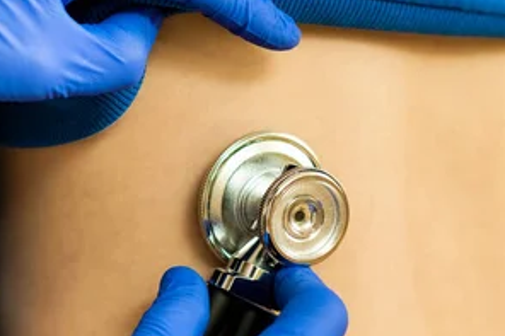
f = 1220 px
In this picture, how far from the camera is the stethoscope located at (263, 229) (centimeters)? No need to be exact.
40cm
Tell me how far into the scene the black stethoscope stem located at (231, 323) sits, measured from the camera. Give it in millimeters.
418mm
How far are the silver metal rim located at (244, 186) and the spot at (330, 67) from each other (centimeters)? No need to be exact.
5cm
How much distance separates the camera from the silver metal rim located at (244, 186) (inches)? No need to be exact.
16in
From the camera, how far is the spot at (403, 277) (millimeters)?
443mm
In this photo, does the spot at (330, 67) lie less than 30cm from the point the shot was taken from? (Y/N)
N
